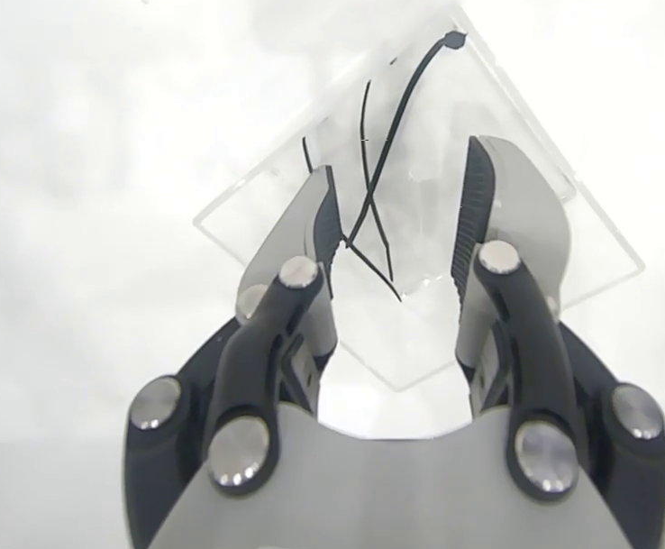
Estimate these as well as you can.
- estimated depth of the point at x=652, y=62: 4.1 in
- the point at x=596, y=260 depth estimate: 6.2 in
- the point at x=204, y=334/the point at x=571, y=77 farther from lens: the point at x=204, y=334
